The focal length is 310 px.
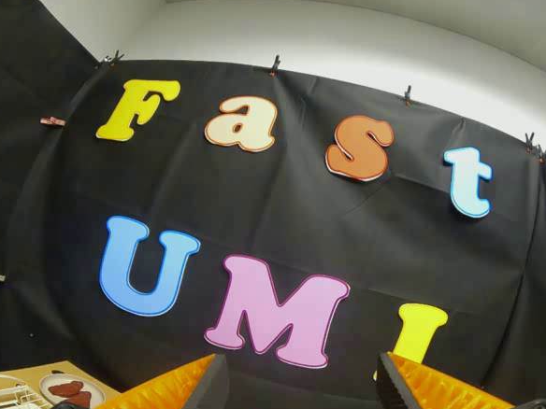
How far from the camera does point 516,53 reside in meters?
1.23

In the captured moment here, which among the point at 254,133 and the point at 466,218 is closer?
the point at 466,218

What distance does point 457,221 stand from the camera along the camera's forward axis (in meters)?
0.79

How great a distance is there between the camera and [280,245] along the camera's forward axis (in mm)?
818

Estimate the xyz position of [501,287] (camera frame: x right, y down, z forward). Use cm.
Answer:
(70.0, 27.9, 71.9)

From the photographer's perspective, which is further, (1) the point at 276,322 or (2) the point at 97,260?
(2) the point at 97,260

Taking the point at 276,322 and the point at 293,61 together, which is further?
the point at 293,61

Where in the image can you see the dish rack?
(0, 404)

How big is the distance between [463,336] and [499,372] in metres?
0.22

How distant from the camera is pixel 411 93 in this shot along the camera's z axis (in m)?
1.13

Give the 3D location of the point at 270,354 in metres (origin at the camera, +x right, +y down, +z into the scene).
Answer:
(-0.016, 0.451, 0.720)

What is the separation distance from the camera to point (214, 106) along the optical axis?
100.2 cm

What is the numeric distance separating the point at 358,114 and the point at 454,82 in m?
0.69

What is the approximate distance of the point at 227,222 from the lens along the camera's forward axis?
33.49 inches

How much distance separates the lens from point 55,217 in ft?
2.98

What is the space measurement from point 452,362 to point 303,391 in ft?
1.48

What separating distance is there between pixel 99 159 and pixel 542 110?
2080mm

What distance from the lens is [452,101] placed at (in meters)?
1.11
